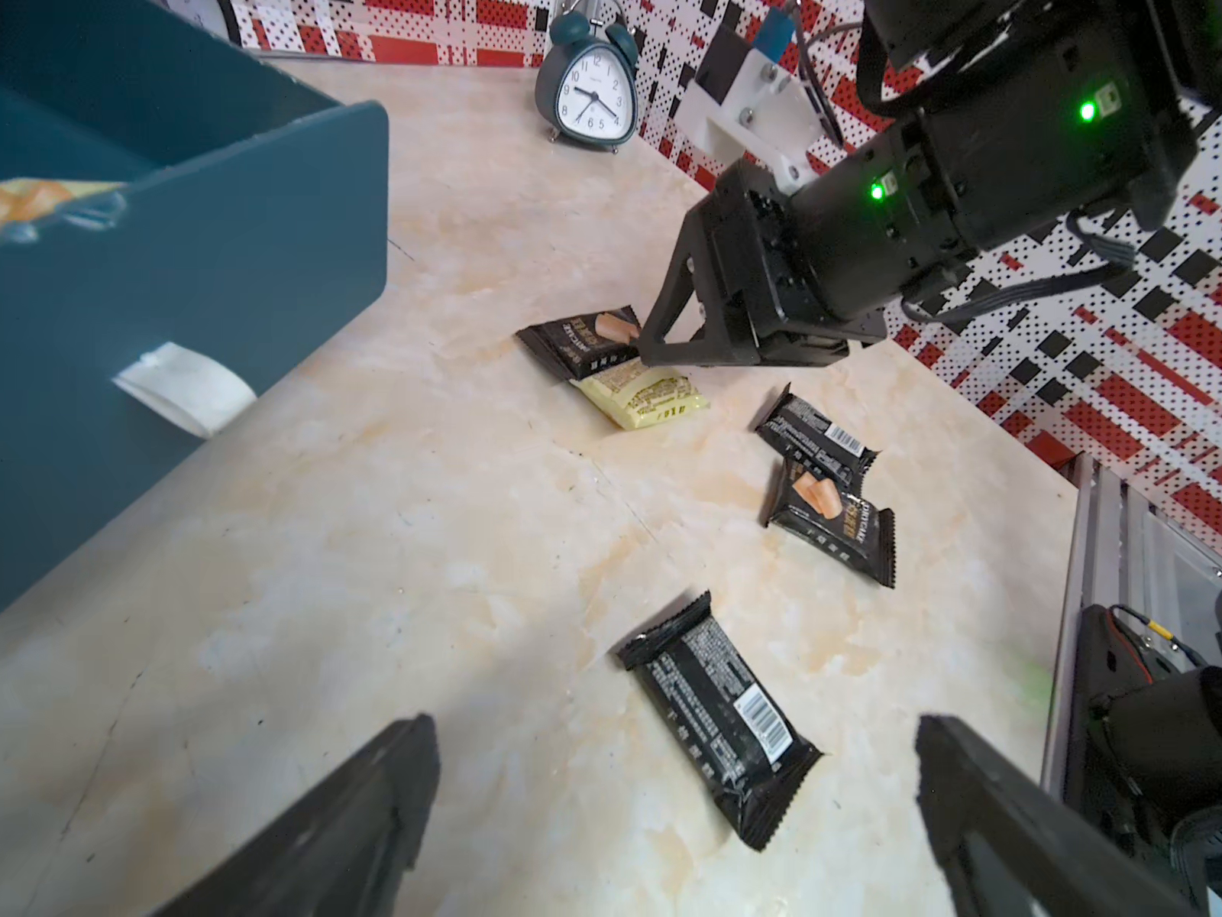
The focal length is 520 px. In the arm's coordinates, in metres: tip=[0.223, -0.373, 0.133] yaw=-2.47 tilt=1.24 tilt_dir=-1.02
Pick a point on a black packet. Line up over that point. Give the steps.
Black packet: pixel (748, 750)
Where the gripper would land: (550, 848)
Gap right in the image ≈ 0.075 m
Gap up in the image ≈ 0.033 m
Image right, in the arm's axes = (cos(yaw), sin(yaw)) = (cos(-2.47), sin(-2.47)) = (-0.783, -0.622)
Image up, in the arm's axes = (-sin(yaw), cos(yaw)) = (0.622, -0.783)
Move = gap right * image right + gap up * image up = 0.075 * (-0.783, -0.622) + 0.033 * (0.622, -0.783) = (-0.038, -0.072) m
Target = tip + move = (0.223, -0.373) + (-0.038, -0.072) = (0.185, -0.445) m
Distance to move = sqrt((-0.038)^2 + (-0.072)^2) = 0.081 m
Lined up before moving (within 0.02 m)? 0.081 >= 0.02, so no
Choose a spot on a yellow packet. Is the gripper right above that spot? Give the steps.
Yellow packet: pixel (641, 396)
Where the gripper would land: (550, 848)
Gap right in the image ≈ 0.014 m
Gap up in the image ≈ 0.192 m
Image right, in the arm's axes = (cos(yaw), sin(yaw)) = (cos(-2.47), sin(-2.47)) = (-0.783, -0.622)
Image up, in the arm's axes = (-sin(yaw), cos(yaw)) = (0.622, -0.783)
Move = gap right * image right + gap up * image up = 0.014 * (-0.783, -0.622) + 0.192 * (0.622, -0.783) = (0.108, -0.159) m
Target = tip + move = (0.223, -0.373) + (0.108, -0.159) = (0.331, -0.532) m
Distance to move = sqrt(0.108^2 + (-0.159)^2) = 0.192 m
Lined up (within 0.02 m)? 0.192 >= 0.02, so no
